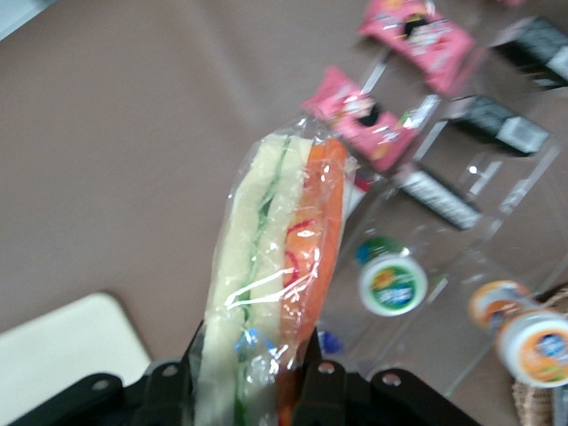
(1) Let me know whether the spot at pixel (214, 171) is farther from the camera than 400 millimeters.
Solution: yes
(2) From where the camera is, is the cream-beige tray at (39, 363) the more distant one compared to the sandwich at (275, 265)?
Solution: yes
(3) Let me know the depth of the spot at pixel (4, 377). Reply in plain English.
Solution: The spot at pixel (4, 377) sits about 613 millimeters away.
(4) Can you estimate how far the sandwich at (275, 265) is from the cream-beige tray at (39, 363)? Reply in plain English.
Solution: The distance is about 649 millimeters.
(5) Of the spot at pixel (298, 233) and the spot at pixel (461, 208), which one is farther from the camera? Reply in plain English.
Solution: The spot at pixel (461, 208) lies farther out.
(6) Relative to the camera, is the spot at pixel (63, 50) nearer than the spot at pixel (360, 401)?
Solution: no
